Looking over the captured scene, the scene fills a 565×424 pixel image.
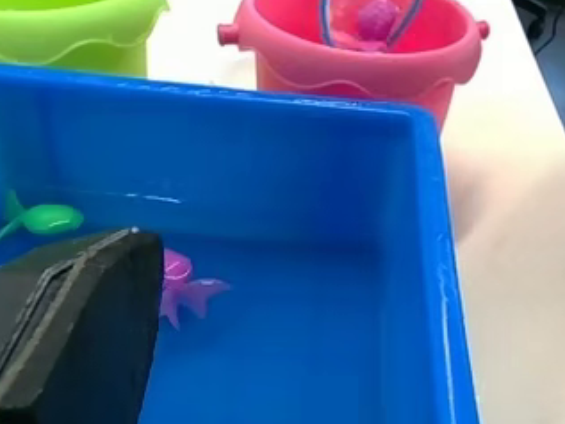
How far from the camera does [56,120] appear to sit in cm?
29.0

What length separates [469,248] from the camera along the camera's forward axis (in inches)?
13.16

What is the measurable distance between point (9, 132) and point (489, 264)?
0.215m

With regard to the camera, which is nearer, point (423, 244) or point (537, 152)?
point (423, 244)

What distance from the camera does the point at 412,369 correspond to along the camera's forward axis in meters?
0.190

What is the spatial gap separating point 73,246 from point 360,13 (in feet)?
0.998

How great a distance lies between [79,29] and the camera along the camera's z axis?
0.995 ft

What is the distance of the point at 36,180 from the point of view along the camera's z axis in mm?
303

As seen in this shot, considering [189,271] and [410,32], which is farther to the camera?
[410,32]

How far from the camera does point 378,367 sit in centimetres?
24.5

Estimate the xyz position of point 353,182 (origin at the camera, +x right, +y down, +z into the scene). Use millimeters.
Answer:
(29, -11, 286)

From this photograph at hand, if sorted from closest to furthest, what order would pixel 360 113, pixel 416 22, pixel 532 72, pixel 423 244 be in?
1. pixel 423 244
2. pixel 360 113
3. pixel 416 22
4. pixel 532 72

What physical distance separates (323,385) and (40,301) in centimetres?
17.9

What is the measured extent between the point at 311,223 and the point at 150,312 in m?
0.204

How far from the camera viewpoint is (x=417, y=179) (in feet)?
0.785

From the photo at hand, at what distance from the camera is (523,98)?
0.475 m

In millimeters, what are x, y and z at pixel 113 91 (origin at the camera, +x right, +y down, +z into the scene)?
(-64, -45, 283)

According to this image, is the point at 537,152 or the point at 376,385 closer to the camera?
the point at 376,385

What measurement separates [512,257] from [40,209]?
0.214 metres

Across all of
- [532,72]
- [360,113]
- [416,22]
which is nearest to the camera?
[360,113]

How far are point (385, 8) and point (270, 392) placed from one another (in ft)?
0.687

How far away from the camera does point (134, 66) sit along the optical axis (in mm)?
329

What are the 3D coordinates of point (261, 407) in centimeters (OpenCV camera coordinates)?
(-0.7, 6.5, 22.8)
